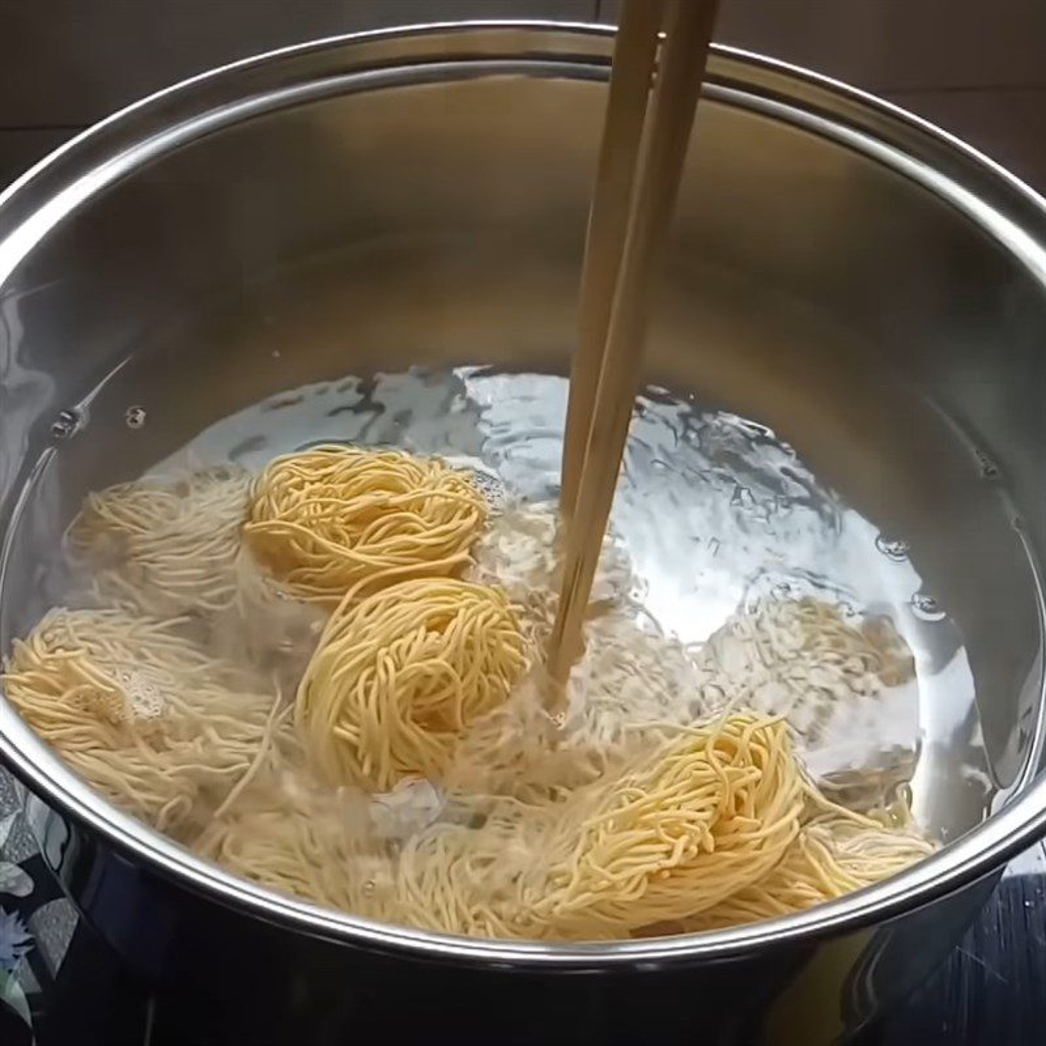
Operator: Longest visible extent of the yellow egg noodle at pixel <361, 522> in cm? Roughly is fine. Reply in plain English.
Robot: It comes to about 7 cm.
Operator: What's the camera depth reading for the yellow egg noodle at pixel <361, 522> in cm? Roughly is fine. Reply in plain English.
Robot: The camera is 66 cm from the yellow egg noodle at pixel <361, 522>.
